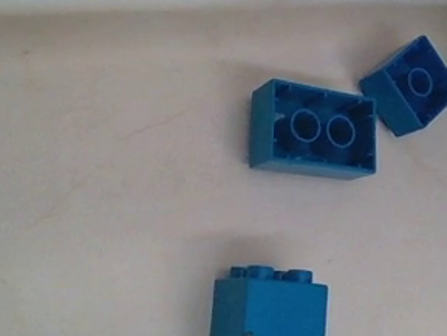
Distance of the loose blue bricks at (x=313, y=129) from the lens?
23.7 cm
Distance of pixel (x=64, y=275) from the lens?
21.4 cm
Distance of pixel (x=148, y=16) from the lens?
24.1 cm
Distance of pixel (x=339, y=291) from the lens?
25.1 cm
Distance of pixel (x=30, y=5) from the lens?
19.5 cm
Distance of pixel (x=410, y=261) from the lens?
26.7 cm
